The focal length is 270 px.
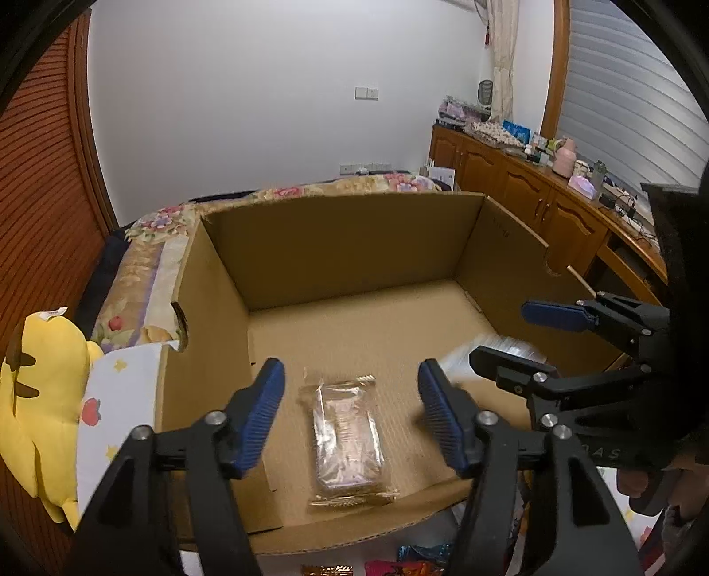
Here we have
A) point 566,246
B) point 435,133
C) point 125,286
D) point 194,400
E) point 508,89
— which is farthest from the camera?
point 435,133

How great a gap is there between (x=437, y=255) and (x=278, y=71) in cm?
171.7

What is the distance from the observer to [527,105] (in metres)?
1.25

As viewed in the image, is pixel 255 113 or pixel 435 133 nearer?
pixel 255 113

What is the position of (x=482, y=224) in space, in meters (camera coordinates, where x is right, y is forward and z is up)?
(0.151, 0.284, 0.081)

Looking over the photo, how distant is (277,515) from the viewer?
14.2 centimetres

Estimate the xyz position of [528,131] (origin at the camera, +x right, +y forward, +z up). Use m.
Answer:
(1.189, 1.304, 1.098)

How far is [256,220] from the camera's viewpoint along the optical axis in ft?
0.73

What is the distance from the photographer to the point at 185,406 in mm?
107

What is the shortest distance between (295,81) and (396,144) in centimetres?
91.5

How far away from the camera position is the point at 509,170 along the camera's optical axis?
50.09 inches

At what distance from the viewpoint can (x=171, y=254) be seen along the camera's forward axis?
0.74 m

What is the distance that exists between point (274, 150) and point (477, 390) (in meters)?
1.87

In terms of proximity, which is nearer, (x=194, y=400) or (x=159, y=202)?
(x=194, y=400)

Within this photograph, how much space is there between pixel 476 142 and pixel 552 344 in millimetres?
1729

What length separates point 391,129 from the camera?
5.780ft

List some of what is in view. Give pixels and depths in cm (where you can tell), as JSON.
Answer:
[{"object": "yellow plush toy", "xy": [40, 395]}, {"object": "open cardboard box", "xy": [345, 247], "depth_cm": 27.0}, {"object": "floral bed", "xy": [283, 196]}, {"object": "wooden sideboard", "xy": [531, 190], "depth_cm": 116.2}]

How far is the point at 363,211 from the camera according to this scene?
247 mm
